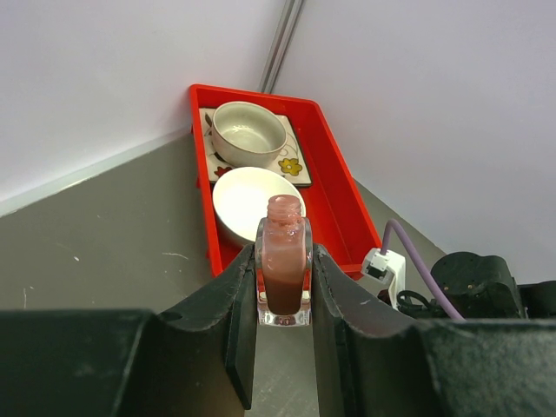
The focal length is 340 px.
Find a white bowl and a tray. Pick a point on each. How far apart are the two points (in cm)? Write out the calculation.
White bowl: pixel (249, 136), depth ≈ 70.2 cm
Tray: pixel (342, 226), depth ≈ 66.3 cm
Difference in the image plane ≈ 26.0 cm
Depth difference = 70.2 − 66.3 = 3.9 cm
Straight-line distance = √(difference in the image plane² + depth difference²) = √(26.0² + 3.9²) = 26.3 cm
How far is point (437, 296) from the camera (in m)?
0.34
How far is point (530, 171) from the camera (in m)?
0.60
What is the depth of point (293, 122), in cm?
80.5
